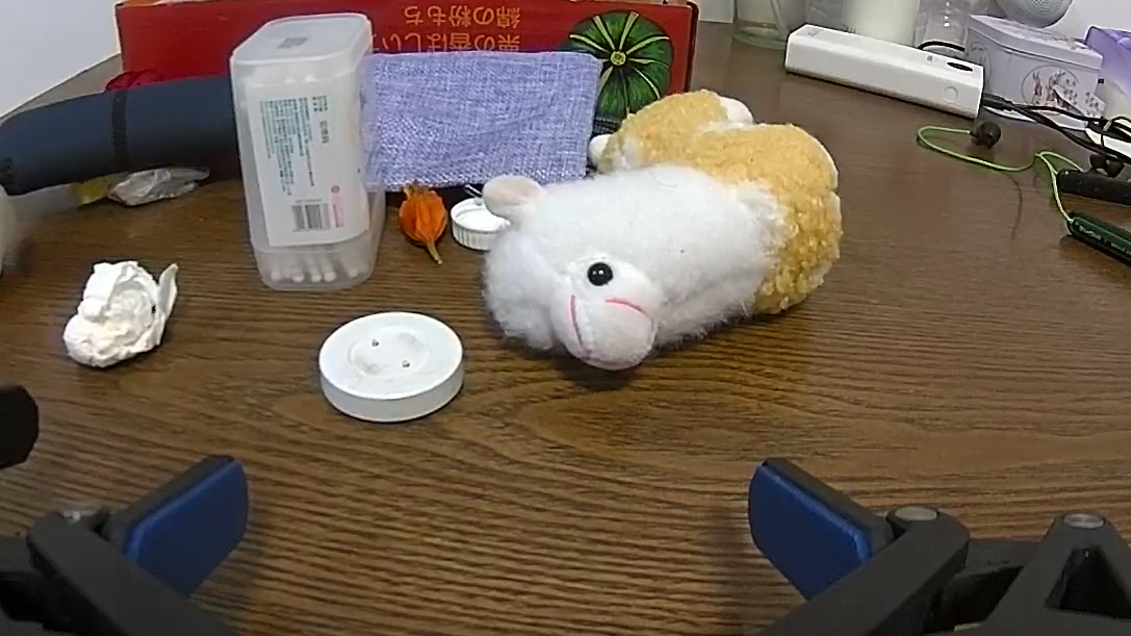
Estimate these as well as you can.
Question: Would it be wrong to deny that the power strip is to the right of the disc, from the camera's perspective?
Answer: Yes.

Question: If a cover slid in from the right edge of the image, would the power strip be hidden before or after the disc?
Answer: Before.

Question: After applying np.flipud to the image, which would appear lower, the disc or the power strip?
Answer: The power strip.

Question: Ranked by vertical place in the image, with rank 1 nearest the top edge, which of the power strip or the disc has the higher-numbered rank?
Answer: The disc.

